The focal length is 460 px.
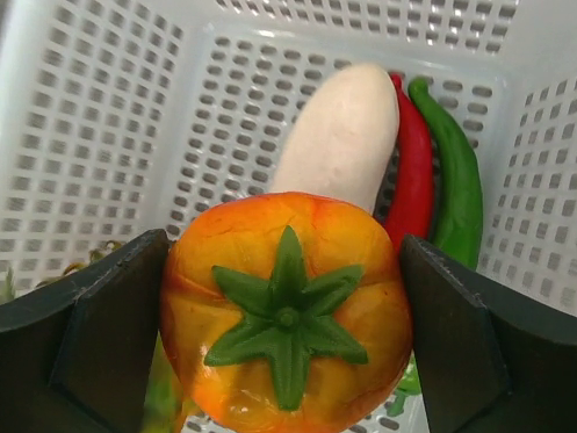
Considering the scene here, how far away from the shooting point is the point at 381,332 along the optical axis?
8.1cm

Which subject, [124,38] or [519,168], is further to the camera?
[124,38]

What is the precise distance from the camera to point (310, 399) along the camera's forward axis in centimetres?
11.1

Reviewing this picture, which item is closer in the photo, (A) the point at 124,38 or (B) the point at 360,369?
(B) the point at 360,369

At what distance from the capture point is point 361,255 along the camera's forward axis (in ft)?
0.408

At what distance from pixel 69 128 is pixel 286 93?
122 mm

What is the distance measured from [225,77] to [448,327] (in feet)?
0.790

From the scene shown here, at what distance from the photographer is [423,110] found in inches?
9.50

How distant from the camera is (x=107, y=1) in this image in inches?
9.05

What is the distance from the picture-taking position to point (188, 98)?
28.8cm

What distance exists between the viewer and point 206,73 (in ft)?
0.934

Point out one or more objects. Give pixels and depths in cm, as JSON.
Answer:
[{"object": "tomato", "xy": [287, 316], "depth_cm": 11.1}]

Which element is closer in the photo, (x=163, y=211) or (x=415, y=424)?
(x=415, y=424)

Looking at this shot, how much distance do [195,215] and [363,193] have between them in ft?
0.381

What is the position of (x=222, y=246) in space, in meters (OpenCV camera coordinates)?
(-0.018, 0.008, 0.122)

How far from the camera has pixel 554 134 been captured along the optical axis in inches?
7.49

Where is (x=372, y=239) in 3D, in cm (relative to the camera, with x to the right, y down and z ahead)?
(2.3, 0.6, 12.8)

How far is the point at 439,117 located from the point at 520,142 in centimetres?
4.1
